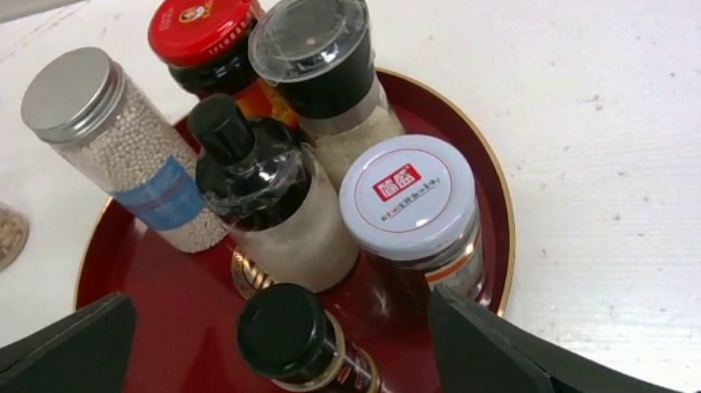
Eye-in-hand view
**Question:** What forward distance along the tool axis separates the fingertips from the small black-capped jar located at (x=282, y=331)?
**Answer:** 2.9 centimeters

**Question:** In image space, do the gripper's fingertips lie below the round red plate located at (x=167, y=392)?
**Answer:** no

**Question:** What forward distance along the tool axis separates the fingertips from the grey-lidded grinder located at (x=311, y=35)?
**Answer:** 15.4 centimeters

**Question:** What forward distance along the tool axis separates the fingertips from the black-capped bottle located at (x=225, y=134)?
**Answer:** 10.5 centimeters

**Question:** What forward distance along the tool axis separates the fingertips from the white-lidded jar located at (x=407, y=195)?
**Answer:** 8.6 centimeters

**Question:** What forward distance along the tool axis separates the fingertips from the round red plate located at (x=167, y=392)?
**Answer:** 6.4 centimeters

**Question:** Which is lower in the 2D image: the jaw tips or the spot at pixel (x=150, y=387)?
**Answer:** the spot at pixel (x=150, y=387)

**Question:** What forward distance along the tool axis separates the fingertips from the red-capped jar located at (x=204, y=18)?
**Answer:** 19.6 centimeters

